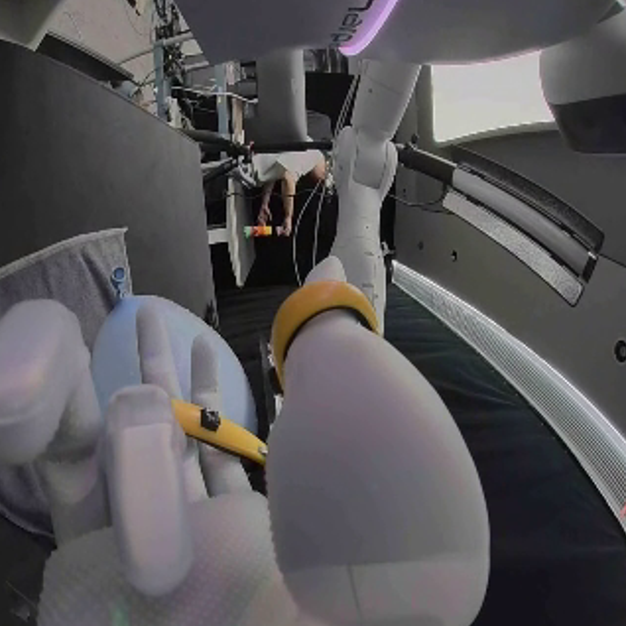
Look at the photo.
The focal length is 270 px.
[request] How far away from the viewer does the spot at (416, 308) sit? Answer in centimetres. Round it. Answer in JSON.
[reply] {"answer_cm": 242}
[request] which one closer to camera, the spot at (481, 306) or the spot at (485, 225)? Answer in JSON.
[reply] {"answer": "spot at (485, 225)"}
[request] Which one is more distant from the lens: the spot at (463, 213) or the spot at (123, 254)? Answer in JSON.
[reply] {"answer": "spot at (463, 213)"}
[request] Judging from the image, how far is the spot at (463, 213) from the spot at (416, 308)? Answer in centimetres. Round it. Answer in JSON.
[reply] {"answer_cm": 192}
[request] Estimate the camera's range to the spot at (79, 211). Answer in centimetres. Round it. Answer in JSON.
[reply] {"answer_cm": 21}
[request] How far does the spot at (77, 150) lie from the point of view of this shot? Answer in centimetres. Round it. Answer in JSON.
[reply] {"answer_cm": 21}
